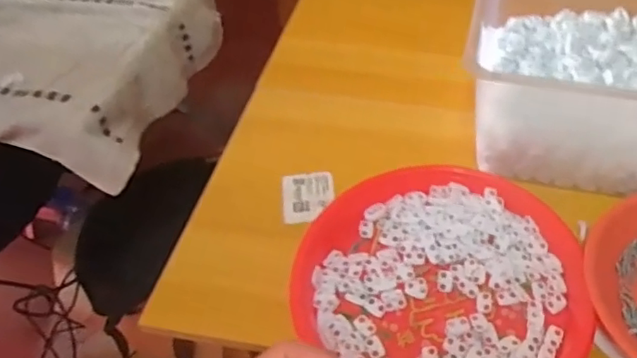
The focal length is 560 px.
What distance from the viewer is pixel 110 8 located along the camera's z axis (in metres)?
0.762

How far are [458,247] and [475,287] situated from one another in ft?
0.128

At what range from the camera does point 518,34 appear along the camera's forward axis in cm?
61.3

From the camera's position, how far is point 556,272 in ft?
1.503

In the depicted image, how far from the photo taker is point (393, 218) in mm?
511

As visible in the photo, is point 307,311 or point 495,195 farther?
point 495,195

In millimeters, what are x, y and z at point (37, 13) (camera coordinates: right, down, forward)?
(-342, -205, 760)

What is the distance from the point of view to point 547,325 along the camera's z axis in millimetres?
433

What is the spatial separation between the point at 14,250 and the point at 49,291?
0.243 metres

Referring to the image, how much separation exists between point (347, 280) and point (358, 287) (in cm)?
1.1

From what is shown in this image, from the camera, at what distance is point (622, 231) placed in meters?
0.460

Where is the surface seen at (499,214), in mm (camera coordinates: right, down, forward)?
(167, 32, 496)

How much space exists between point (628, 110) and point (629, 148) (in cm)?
4.4

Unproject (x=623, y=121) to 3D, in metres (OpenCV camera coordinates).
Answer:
(0.295, -0.055, 0.510)

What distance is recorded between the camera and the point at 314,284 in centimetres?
46.9

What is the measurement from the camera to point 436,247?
485 mm

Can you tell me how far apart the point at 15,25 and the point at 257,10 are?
432 millimetres

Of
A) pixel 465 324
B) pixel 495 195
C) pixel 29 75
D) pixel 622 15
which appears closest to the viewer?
pixel 465 324

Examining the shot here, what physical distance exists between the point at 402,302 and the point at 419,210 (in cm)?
9.4

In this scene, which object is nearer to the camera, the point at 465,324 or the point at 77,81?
the point at 465,324

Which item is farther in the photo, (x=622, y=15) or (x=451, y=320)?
(x=622, y=15)

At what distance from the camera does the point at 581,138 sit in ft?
1.658

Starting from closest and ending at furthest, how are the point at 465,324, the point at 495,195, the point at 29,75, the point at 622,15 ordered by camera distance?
the point at 465,324 < the point at 495,195 < the point at 622,15 < the point at 29,75
